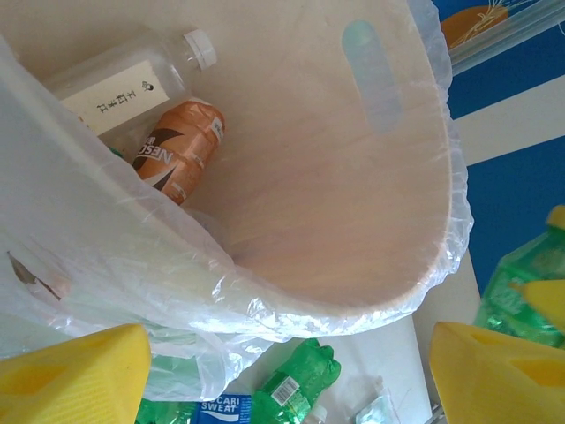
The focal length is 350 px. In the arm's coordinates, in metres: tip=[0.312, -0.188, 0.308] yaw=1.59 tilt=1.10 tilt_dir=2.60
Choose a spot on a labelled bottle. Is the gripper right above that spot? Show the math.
Labelled bottle: pixel (134, 81)
Spot straight below the gripper: (288, 340)
Offset right in the picture ≈ -0.008 m
Offset up in the picture ≈ 0.191 m
Picture right, in the arm's axes = (cos(yaw), sin(yaw)) = (cos(1.59), sin(1.59)) = (-0.019, 1.000)
Picture up, in the arm's axes = (-sin(yaw), cos(yaw)) = (-1.000, -0.019)
Move = offset right × picture right + offset up × picture up = -0.008 × (-0.019, 1.000) + 0.191 × (-1.000, -0.019) = (-0.191, -0.012) m
Goal = tip + move = (0.312, -0.188) + (-0.191, -0.012) = (0.121, -0.200) m
Length of the move = √((-0.191)² + (-0.012)²) = 0.191 m
Lined up (within 0.02 m)? 0.191 ≥ 0.02, so no
